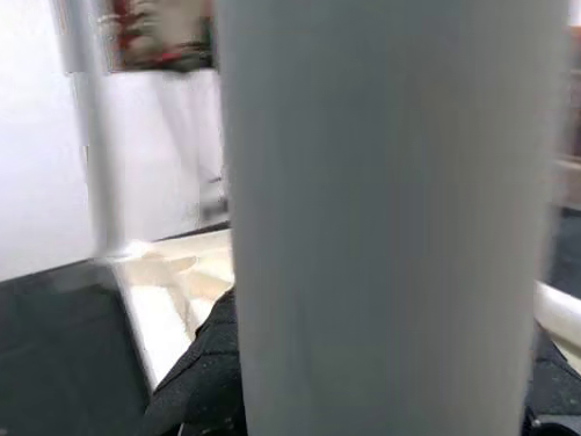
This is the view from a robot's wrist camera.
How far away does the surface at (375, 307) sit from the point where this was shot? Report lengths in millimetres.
55 mm

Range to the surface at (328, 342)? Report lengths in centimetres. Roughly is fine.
6 cm

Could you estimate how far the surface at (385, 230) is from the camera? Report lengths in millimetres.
52 mm

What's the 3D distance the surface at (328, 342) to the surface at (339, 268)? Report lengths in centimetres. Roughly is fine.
1 cm

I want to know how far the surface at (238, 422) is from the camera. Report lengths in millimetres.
59 mm

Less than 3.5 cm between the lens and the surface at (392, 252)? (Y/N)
N

